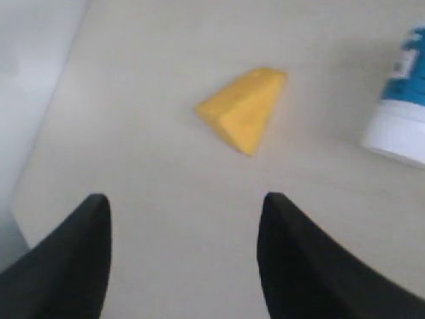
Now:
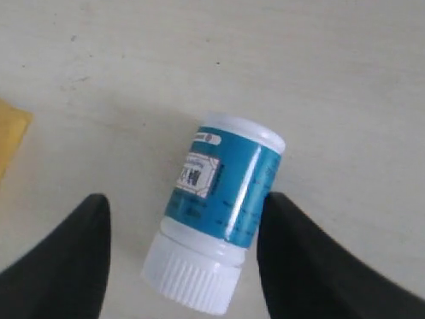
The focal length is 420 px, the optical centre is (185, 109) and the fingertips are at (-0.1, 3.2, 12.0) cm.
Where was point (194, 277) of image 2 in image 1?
[406, 136]
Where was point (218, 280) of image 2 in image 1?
out of view
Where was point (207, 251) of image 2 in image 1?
[417, 117]
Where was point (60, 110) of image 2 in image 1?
[305, 64]
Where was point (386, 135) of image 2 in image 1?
out of view
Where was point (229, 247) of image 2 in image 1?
out of view
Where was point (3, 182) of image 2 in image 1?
[272, 120]
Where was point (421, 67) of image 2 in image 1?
out of view
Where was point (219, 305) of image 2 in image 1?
out of view
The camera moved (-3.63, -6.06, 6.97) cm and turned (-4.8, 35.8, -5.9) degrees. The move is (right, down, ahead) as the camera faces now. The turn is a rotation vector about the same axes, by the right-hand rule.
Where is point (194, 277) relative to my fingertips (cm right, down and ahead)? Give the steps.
Same point in image 1: (406, 136)
Lens distortion: small
Corrected for the turn = (406, 136) rotated by (4.8, -35.8, 5.9) degrees = (124, 106)
Parallax in y = 106 - 277 = -171 px
Pixels from centre = 106 - 109 = -3 px
Depth = (focal length * move down - pixels from centre * move ahead) / parallax = (420 * (-6.06) - (-3) * 6.97) / (-171) = (-2545.2 - (-20.91)) / (-171) = -2524.29 / (-171) = 14.8 cm
Right of the camera = (x - centre x) * depth / focal length = (194 - 185) * 14.8 / 420 = 0.3 cm
Down from the camera = (y - centre y) * depth / focal length = (277 - 109) * 14.8 / 420 = 5.9 cm
From the fingertips = (right, down, depth) - fingertips = (0.3, 5.9, 14.8) - (-0.1, 3.2, 12.0) = (0.4, 2.7, 2.8) cm
Between the fingers? no
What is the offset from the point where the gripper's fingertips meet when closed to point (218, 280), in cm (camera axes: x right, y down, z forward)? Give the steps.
Same point in image 1: out of view, so can't triangulate
Depth ~ 15.0 cm
Right of the camera = (x - centre x) * depth / focal length = (218 - 185) * 15.0 / 420 = 1.2 cm
Down from the camera = (y - centre y) * depth / focal length = (280 - 109) * 15.0 / 420 = 6.1 cm
From the fingertips = (right, down, depth) - fingertips = (1.2, 6.1, 15.0) - (-0.1, 3.2, 12.0) = (1.3, 2.9, 3.0) cm
Between the fingers? no
